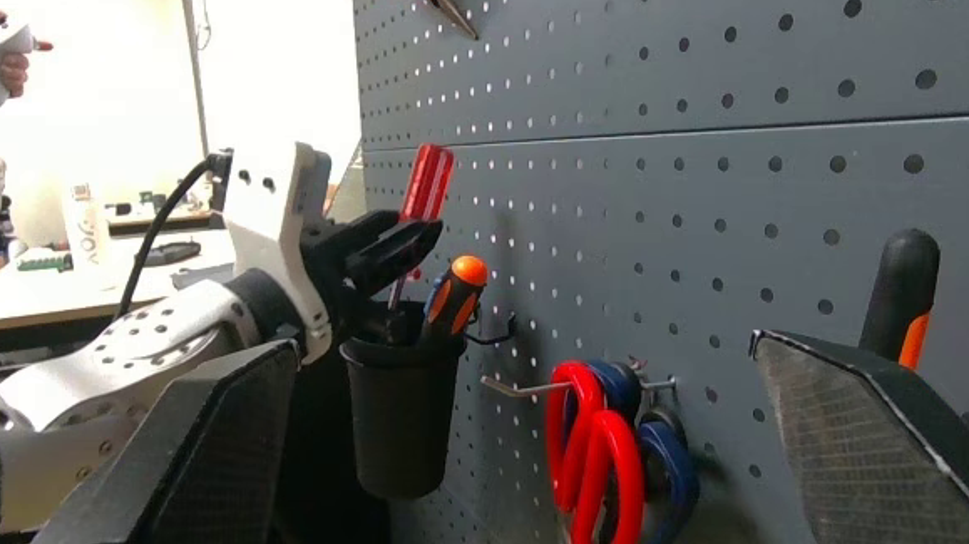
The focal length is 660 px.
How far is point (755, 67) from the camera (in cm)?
23.4
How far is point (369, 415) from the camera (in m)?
0.414
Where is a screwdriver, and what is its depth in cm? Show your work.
Location: (457, 290)
Edge pixels: (431, 293), (473, 311)
Apparent size = sqrt((473 - 431)^2 + (311 - 293)^2) = 46 px
Actual size ≈ 2.7 cm
Depth = focal length * actual size / apparent size = 660 * 2.7 / 46 = 38.7 cm
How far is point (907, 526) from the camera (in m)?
0.069
